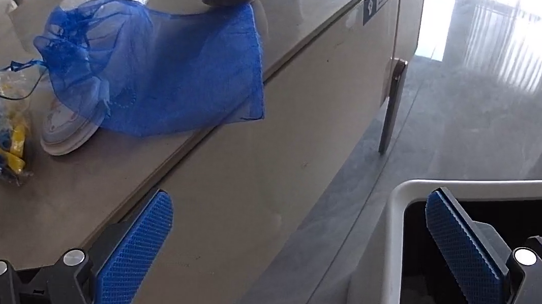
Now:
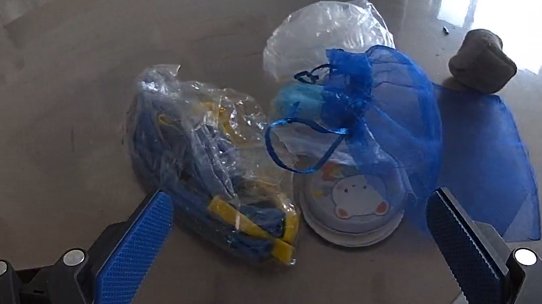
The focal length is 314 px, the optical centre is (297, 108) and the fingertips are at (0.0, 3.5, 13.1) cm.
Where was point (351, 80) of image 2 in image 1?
[61, 28]
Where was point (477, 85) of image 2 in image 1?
[221, 1]
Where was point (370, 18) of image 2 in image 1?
out of view
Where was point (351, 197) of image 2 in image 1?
[60, 115]
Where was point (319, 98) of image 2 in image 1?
[41, 50]
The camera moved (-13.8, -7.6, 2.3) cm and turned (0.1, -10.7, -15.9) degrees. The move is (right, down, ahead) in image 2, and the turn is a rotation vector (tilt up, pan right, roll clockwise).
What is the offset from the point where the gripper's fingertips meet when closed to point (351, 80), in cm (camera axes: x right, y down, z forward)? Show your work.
Same point in image 1: (61, 28)
Lens distortion: too large to triangulate
Depth by eye: about 16.4 cm
Right of the camera = (x - centre x) * depth / focal length = (351 - 297) * 16.4 / 314 = 2.8 cm
Down from the camera = (y - centre y) * depth / focal length = (80 - 108) * 16.4 / 314 = -1.5 cm
From the fingertips = (right, down, depth) - fingertips = (2.8, -1.5, 16.4) - (0.0, 3.5, 13.1) = (2.8, -5.0, 3.3) cm
Is that point where the fingertips would close? no
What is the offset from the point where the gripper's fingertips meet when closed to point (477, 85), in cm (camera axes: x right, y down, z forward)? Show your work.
Same point in image 1: (221, 1)
Lens distortion: too large to triangulate
Depth by eye: about 22.5 cm
Right of the camera: about 14.6 cm
Down from the camera: about -1.9 cm
From the fingertips = (right, down, depth) - fingertips = (14.6, -1.9, 22.5) - (0.0, 3.5, 13.1) = (14.6, -5.4, 9.4) cm
Is that point where the fingertips would close? no
